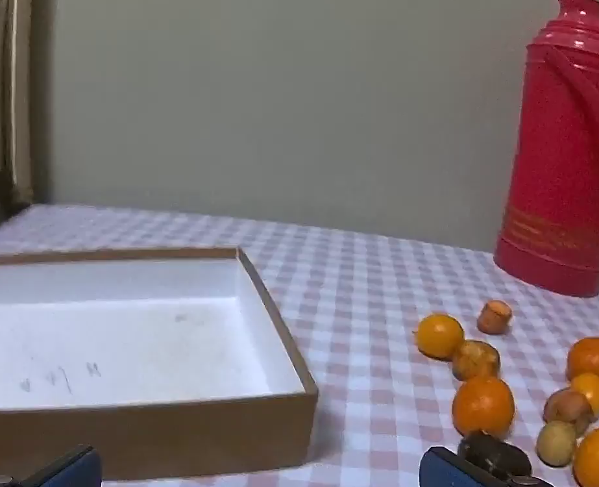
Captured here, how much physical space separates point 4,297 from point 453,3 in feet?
2.090

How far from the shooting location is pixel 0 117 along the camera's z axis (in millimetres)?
654

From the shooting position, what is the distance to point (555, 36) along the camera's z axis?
1.562ft

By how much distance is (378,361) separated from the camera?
0.334 m

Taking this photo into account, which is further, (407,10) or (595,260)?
(407,10)

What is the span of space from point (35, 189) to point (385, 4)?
62.1 centimetres

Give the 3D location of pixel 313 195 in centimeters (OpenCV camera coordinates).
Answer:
(2.0, -6.9, 68.6)

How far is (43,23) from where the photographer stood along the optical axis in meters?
0.662

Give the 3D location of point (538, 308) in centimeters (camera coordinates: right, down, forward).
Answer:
(25.5, 5.8, 46.8)

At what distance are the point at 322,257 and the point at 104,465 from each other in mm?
378

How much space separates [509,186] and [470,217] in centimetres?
7.3

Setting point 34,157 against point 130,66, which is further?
point 34,157

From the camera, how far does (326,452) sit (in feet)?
0.775

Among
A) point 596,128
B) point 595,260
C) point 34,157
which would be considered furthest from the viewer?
point 34,157

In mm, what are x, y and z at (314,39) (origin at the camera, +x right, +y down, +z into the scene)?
(24, -283, 629)

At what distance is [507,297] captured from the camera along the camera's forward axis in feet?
1.591

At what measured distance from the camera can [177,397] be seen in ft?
0.871

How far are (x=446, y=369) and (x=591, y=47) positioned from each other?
0.415m

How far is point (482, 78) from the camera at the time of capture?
2.002ft

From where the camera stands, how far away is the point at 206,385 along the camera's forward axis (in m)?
0.283

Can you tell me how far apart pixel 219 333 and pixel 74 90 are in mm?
550

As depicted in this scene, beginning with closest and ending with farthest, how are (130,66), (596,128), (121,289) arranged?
1. (121,289)
2. (596,128)
3. (130,66)

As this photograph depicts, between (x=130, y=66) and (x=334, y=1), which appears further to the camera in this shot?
(x=130, y=66)
